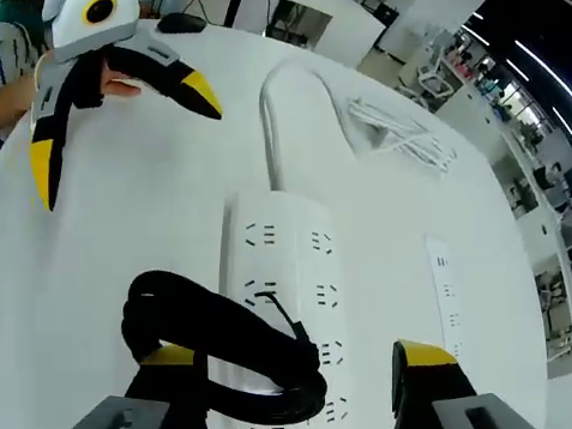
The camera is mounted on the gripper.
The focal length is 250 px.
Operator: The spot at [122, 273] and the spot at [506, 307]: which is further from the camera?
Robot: the spot at [506, 307]
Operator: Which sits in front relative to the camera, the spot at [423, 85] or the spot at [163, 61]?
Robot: the spot at [163, 61]
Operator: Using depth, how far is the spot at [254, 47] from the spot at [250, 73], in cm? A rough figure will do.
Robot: 12 cm
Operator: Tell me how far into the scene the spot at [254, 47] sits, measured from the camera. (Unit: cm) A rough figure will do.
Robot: 42 cm
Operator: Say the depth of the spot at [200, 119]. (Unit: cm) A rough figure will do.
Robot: 27 cm
